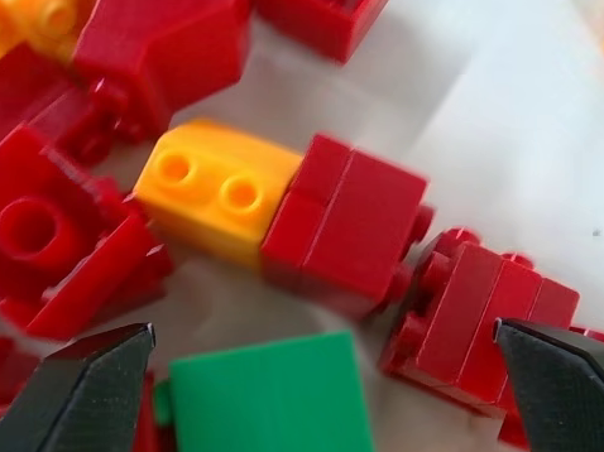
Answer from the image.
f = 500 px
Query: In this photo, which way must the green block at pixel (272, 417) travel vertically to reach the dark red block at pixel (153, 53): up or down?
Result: up
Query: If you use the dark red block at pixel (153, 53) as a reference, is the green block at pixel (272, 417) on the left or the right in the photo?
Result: right
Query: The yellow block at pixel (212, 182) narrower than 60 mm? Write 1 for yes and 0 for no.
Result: 1
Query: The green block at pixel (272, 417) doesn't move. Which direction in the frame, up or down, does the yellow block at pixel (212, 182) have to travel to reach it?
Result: down
